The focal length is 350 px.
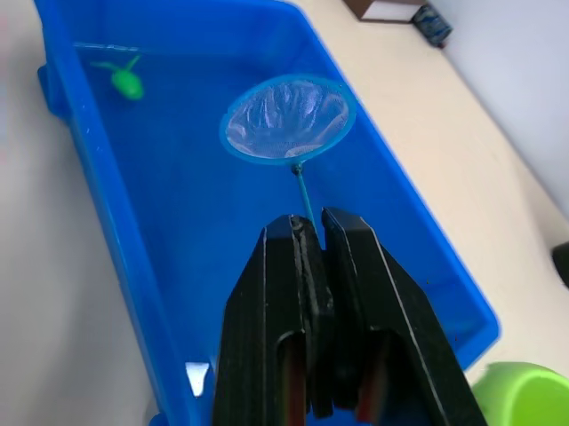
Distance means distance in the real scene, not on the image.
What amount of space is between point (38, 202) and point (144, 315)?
0.371ft

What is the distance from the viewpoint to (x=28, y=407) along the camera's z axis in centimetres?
14.8

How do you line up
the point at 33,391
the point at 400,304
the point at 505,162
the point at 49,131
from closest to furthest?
1. the point at 400,304
2. the point at 33,391
3. the point at 49,131
4. the point at 505,162

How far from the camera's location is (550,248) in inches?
17.45

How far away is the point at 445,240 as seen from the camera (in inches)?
9.17

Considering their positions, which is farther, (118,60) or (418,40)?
(418,40)

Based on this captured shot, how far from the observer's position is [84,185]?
0.682 feet

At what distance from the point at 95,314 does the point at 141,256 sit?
6.5 centimetres

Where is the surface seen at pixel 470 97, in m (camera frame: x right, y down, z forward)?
(0.311, -0.190, 0.579)

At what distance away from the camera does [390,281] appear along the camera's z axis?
0.064 metres

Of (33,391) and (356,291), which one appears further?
(33,391)

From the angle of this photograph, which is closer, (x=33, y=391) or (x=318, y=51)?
(x=33, y=391)

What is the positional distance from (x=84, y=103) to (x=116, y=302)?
102 millimetres

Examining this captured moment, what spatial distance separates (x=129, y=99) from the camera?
0.238 meters

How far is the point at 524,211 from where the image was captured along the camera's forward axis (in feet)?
1.509

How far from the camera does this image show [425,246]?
238 mm

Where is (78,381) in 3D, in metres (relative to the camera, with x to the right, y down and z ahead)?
(-0.096, 0.080, 0.160)

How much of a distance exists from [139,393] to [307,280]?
0.148 m

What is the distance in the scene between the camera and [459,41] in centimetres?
63.2

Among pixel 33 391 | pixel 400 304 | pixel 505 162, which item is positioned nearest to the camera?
pixel 400 304

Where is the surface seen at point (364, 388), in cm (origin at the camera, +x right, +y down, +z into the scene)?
(1.4, 3.2, 6.2)

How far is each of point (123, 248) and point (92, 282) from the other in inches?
2.52

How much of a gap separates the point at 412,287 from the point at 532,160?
0.635m
